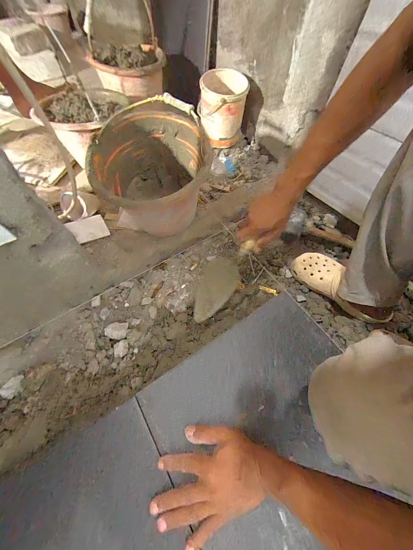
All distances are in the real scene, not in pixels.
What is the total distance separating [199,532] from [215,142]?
3.279ft

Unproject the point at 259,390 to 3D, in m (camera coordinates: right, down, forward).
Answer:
(0.104, 0.228, 0.382)

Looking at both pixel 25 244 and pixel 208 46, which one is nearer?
pixel 25 244

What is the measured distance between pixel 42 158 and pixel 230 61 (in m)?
0.75

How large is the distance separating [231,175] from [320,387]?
2.408 ft

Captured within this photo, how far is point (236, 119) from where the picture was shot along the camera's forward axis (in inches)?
26.49

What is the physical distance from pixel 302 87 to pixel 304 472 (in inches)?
34.46

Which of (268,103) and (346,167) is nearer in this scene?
(346,167)

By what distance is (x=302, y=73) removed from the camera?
546mm

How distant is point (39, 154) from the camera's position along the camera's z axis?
67.2cm

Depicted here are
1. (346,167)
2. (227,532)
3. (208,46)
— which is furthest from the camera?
(208,46)

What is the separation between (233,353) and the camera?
0.42m

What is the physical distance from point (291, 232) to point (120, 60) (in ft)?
2.70

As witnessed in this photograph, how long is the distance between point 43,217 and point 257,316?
0.46 meters

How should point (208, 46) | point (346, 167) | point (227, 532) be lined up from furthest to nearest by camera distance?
point (208, 46) > point (346, 167) > point (227, 532)

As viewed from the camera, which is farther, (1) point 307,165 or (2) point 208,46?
(2) point 208,46

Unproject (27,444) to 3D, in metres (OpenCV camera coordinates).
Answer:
(-0.341, 0.322, 0.369)

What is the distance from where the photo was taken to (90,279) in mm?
495

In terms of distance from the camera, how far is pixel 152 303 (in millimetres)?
533

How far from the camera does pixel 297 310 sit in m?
0.47

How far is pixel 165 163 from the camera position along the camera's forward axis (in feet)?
1.84

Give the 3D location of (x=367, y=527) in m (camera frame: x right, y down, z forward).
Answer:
(0.153, 0.241, 0.186)

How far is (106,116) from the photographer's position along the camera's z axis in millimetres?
532
